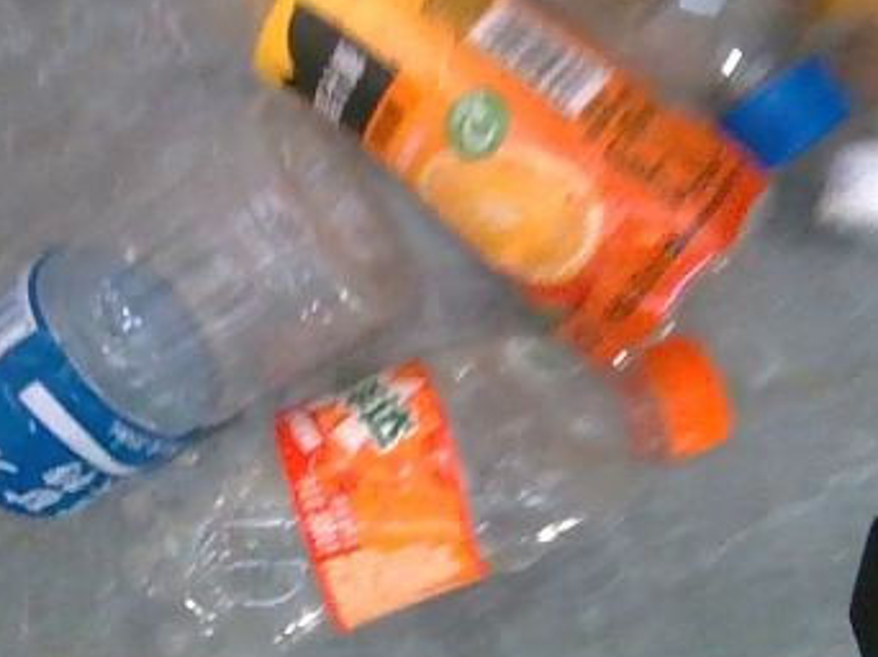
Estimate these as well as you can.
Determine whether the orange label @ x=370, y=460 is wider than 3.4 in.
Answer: Nope.
